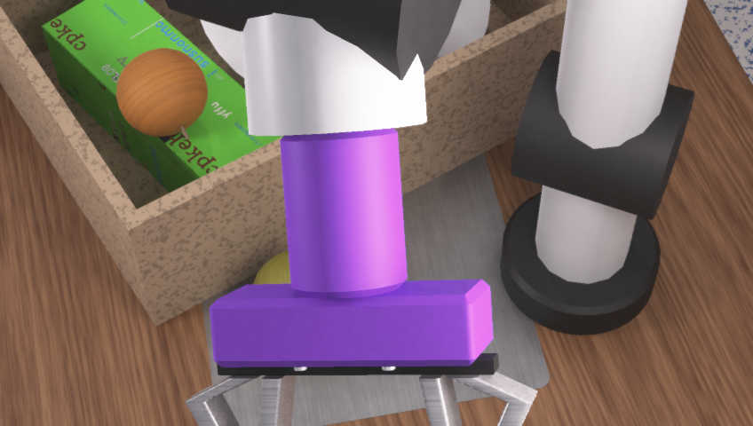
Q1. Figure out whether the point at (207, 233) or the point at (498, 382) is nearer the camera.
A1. The point at (498, 382).

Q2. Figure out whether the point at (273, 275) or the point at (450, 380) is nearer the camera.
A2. The point at (450, 380).

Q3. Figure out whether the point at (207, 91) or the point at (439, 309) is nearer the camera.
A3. The point at (439, 309).

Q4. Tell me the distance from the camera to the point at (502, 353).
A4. 37.3 inches.

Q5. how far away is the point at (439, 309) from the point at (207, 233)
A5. 18.3 inches.

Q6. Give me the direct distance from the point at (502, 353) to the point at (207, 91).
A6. 11.0 inches.

